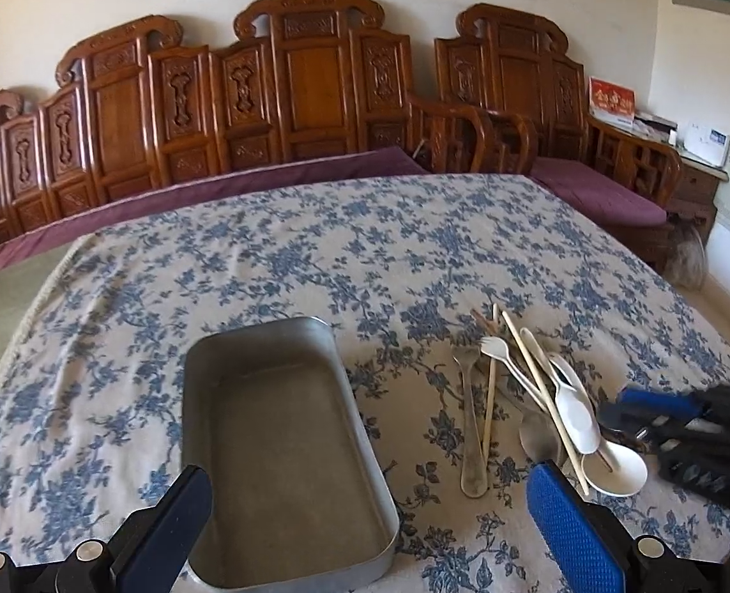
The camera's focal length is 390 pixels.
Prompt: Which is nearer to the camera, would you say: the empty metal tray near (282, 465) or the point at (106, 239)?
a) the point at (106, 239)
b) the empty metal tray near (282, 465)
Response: b

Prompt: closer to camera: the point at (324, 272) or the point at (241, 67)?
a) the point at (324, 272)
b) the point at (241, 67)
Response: a

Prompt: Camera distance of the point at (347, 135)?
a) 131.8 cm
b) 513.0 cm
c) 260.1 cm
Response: a

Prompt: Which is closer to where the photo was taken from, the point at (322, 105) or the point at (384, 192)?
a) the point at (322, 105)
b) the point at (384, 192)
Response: b

